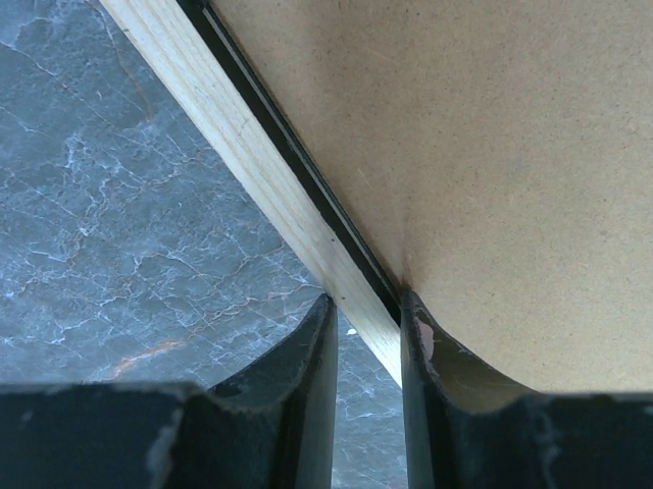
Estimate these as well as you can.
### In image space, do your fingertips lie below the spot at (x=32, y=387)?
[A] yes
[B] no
B

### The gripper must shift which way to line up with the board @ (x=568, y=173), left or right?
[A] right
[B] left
A

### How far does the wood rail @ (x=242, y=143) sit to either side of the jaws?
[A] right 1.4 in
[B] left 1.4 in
B

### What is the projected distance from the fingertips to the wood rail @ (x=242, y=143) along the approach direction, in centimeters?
2.4 cm.

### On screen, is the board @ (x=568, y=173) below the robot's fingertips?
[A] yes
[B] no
B

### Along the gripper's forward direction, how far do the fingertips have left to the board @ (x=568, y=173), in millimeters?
14 mm.

